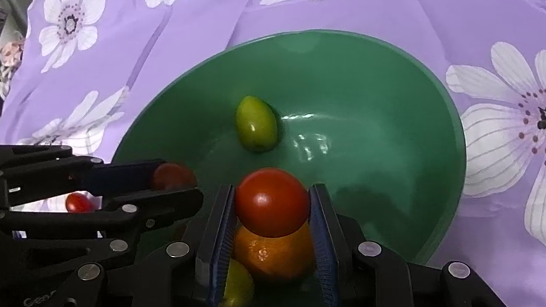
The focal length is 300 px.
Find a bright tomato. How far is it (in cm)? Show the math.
Location: (272, 202)
Opposite edges: (235, 203), (309, 203)
Apparent size = 309 - 235 = 74 px
True size ≈ 2.8 cm
Distance = focal length · true size / apparent size = 300 · 2.8 / 74 = 11.4 cm
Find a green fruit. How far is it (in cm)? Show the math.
Location: (256, 120)
Opposite edges: (253, 96), (259, 151)
Apparent size = √((259 - 253)² + (151 - 96)²) = 55 px
True size ≈ 4.5 cm
Distance = focal length · true size / apparent size = 300 · 4.5 / 55 = 24.5 cm
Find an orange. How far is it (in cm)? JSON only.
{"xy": [280, 259], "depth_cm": 14.6}
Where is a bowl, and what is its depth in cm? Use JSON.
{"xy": [370, 126], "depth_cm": 21.6}
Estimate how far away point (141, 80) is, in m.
0.396
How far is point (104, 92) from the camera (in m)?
0.409
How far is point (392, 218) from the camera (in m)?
0.173
